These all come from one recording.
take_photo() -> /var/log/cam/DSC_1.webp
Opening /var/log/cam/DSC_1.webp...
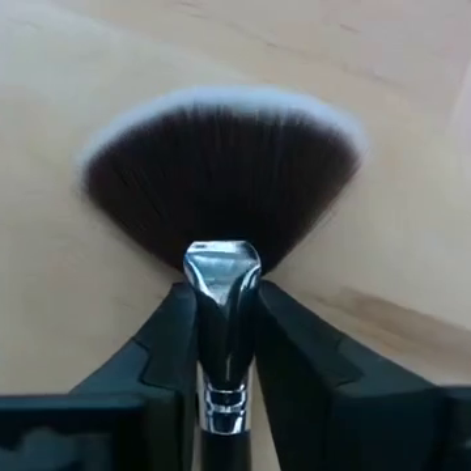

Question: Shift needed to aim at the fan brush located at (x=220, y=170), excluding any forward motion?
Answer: left 0.3 cm and up 3.3 cm

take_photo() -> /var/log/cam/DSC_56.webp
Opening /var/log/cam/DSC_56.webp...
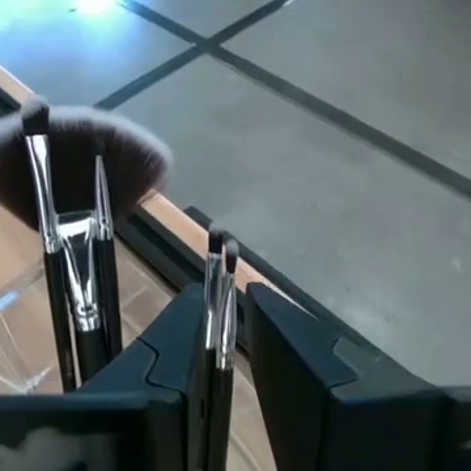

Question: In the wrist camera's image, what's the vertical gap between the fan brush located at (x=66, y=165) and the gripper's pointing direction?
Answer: up 2.6 cm

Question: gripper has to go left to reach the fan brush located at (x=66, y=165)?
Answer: yes

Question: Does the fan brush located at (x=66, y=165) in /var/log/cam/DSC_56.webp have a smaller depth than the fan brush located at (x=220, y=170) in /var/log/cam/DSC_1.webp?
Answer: no

